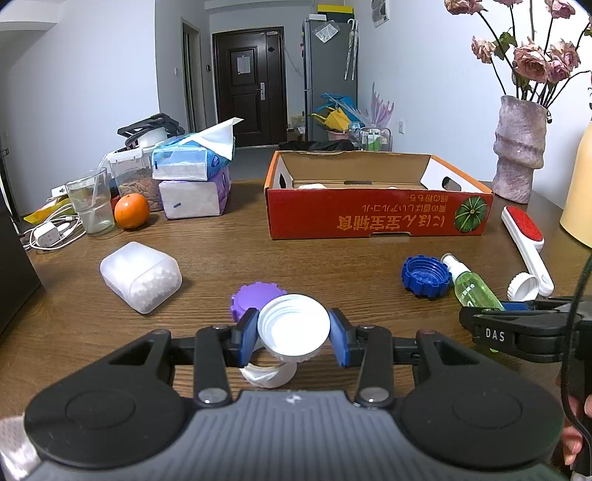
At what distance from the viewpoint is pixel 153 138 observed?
429mm

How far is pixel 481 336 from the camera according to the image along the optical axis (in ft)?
0.484

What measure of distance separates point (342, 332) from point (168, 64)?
319.8 cm

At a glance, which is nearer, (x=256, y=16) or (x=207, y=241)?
(x=207, y=241)

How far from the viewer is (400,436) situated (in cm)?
4.4

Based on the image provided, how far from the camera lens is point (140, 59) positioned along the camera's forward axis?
1860 mm

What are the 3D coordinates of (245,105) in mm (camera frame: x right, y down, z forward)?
(-815, -2338, 4114)

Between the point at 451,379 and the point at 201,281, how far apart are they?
0.277m

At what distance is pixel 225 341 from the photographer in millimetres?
104

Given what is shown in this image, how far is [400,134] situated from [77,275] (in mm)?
1955

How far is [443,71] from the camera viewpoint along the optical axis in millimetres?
1045

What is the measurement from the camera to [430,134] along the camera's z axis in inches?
52.22

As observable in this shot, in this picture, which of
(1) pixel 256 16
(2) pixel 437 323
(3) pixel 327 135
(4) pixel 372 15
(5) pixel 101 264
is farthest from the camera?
(1) pixel 256 16

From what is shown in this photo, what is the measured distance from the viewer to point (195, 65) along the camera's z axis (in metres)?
3.146

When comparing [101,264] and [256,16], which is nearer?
[101,264]

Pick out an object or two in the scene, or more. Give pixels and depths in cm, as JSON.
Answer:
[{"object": "white cap", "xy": [293, 327], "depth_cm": 14.0}, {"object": "red box", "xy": [377, 218], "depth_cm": 34.5}]

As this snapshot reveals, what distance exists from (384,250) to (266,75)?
4.547m

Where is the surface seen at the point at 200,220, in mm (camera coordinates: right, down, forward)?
(-152, -42, 428)
